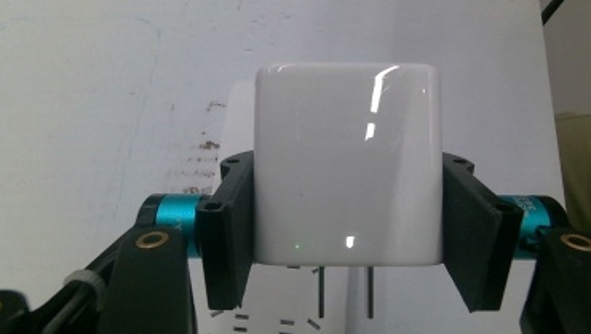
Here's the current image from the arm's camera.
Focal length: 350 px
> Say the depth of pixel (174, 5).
30.8 centimetres
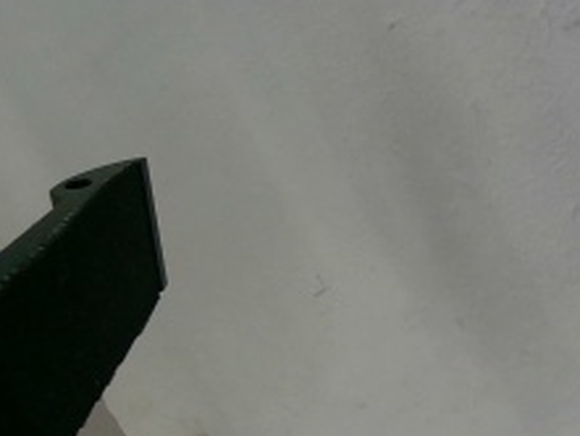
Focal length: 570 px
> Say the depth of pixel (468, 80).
18.6 centimetres
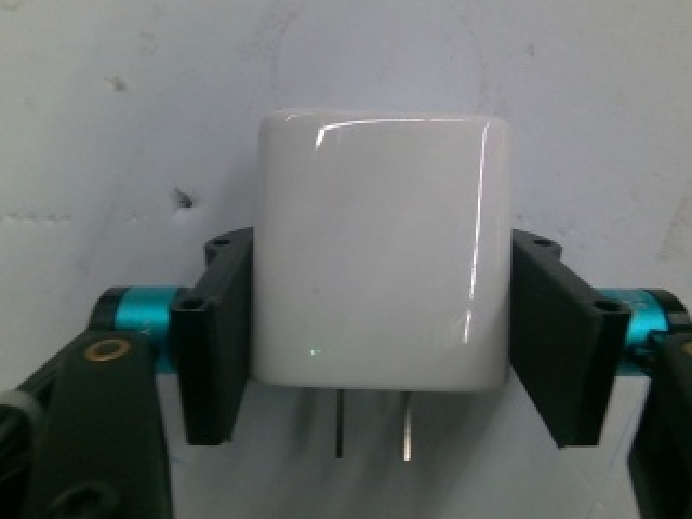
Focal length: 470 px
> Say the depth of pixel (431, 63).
11.1 centimetres
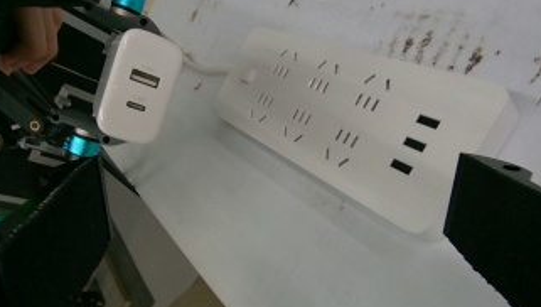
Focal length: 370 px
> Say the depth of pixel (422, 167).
20.0 centimetres
